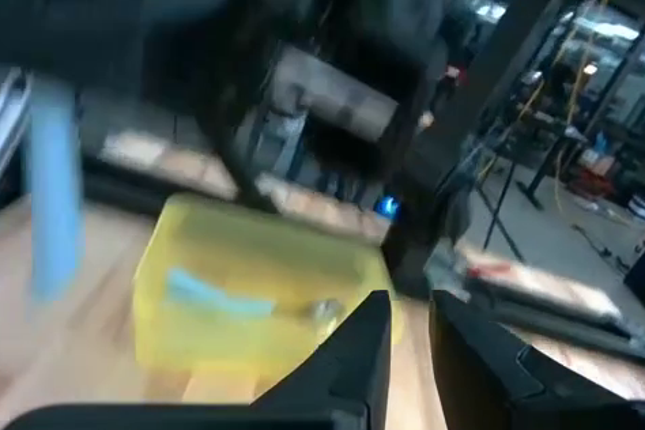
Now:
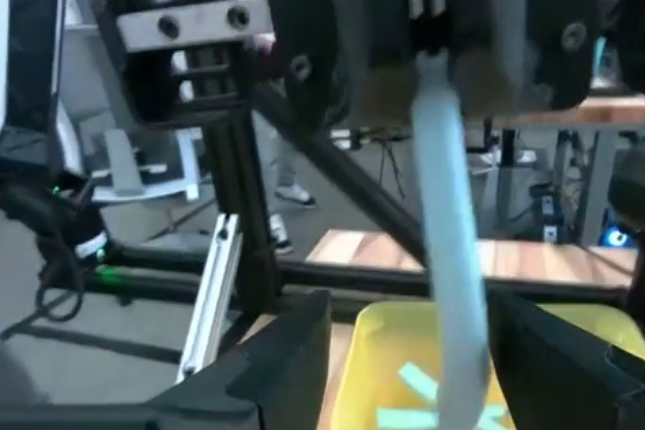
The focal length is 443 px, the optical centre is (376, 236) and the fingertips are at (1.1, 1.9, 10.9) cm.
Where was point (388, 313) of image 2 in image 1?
[191, 212]
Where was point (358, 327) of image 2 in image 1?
[163, 216]
